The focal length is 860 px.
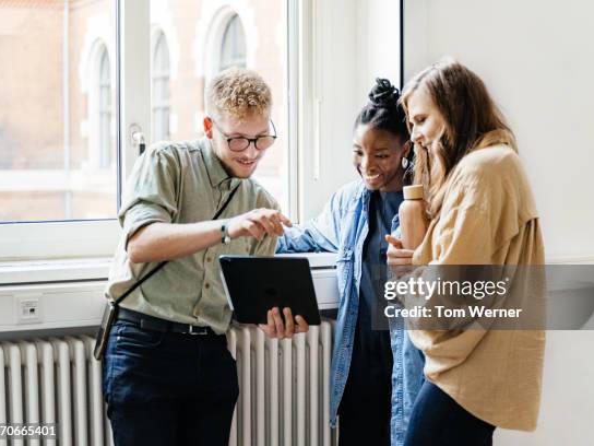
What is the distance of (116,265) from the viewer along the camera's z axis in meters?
2.21

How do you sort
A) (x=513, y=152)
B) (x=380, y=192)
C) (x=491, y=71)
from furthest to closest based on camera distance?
1. (x=491, y=71)
2. (x=380, y=192)
3. (x=513, y=152)

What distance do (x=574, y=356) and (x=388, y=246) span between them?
1166 millimetres

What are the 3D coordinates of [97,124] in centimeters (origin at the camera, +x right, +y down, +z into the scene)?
(-64, -32, 280)

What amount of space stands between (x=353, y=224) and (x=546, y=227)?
926 millimetres

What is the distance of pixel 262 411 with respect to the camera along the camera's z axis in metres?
2.70

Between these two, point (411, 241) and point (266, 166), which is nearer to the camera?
point (411, 241)

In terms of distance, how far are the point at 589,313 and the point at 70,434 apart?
1.91 m

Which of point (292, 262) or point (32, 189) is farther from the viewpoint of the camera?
point (32, 189)

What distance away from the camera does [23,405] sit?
2.43 meters

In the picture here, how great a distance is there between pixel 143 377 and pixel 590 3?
7.08 ft

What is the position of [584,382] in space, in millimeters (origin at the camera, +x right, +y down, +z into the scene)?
(1080, 597, 3225)

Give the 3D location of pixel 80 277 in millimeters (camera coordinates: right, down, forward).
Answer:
(-615, 153, 2462)

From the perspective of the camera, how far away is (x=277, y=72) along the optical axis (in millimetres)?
3101

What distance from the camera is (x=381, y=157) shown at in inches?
94.7

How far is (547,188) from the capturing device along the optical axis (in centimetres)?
313

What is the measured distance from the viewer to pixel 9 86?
2.67 metres

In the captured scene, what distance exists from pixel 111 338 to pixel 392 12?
56.8 inches

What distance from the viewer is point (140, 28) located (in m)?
2.77

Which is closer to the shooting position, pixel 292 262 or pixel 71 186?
pixel 292 262

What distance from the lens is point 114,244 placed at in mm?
2795

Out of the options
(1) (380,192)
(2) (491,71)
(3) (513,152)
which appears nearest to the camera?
(3) (513,152)

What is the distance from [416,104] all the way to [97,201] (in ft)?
3.97
